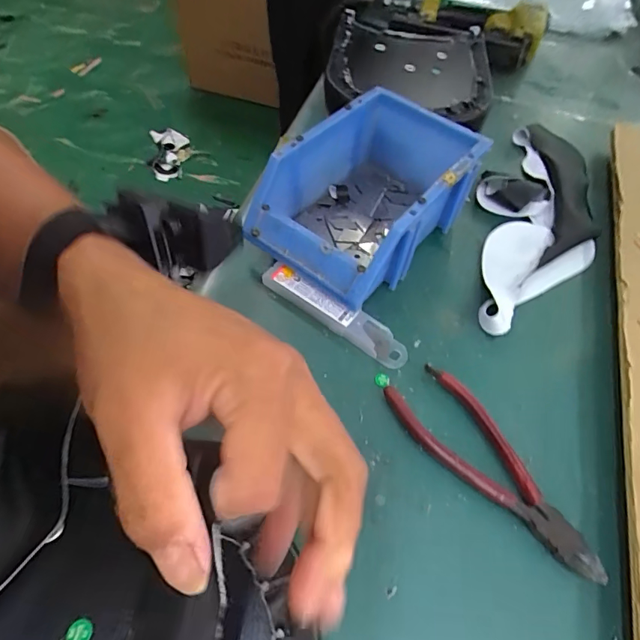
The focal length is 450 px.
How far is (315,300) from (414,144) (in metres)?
0.184

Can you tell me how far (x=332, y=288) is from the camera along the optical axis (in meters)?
0.334

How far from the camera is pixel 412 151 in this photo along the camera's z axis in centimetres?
41.7

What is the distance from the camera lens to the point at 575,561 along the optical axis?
257 mm

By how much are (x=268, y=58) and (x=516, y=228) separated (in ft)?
4.216

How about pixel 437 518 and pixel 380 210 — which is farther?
pixel 380 210

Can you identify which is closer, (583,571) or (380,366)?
(583,571)

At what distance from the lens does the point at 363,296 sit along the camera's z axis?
324 millimetres

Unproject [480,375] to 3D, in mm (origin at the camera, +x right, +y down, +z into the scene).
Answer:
(118, 41, 330)

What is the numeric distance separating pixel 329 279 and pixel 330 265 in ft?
0.035

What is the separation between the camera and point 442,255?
0.395 meters

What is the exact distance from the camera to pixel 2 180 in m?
0.231

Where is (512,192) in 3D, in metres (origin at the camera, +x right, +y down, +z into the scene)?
(0.183, -0.121, 0.424)

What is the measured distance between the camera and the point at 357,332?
334 millimetres

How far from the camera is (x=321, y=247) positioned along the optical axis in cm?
33.7

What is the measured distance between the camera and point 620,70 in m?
0.753

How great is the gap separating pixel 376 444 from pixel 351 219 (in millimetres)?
205

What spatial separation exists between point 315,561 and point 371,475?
0.146 meters

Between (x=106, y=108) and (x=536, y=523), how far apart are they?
195.9 centimetres

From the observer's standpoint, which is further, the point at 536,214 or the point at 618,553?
the point at 536,214

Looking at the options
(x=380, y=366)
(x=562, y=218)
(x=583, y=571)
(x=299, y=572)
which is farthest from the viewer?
(x=562, y=218)

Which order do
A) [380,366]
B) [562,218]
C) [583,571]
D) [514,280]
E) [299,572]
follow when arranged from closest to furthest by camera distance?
[299,572], [583,571], [380,366], [514,280], [562,218]

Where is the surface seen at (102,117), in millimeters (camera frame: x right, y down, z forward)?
(-833, -776, 1708)
